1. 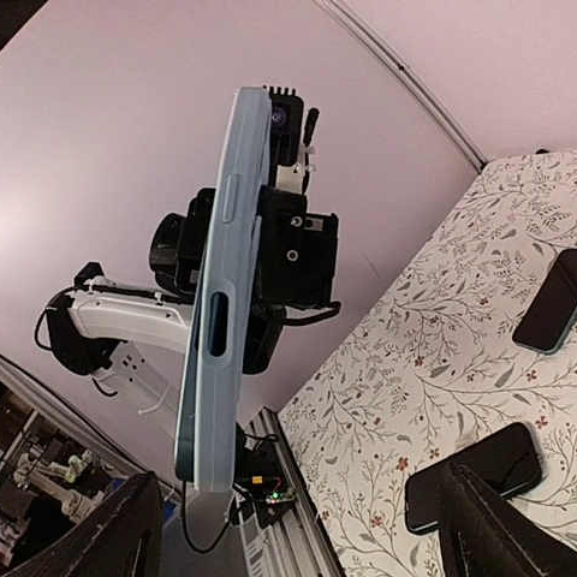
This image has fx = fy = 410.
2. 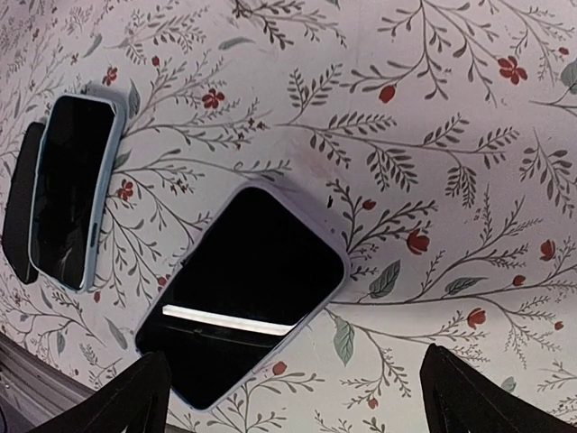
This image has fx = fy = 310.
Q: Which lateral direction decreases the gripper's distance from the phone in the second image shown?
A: Left.
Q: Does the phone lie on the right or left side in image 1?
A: Right.
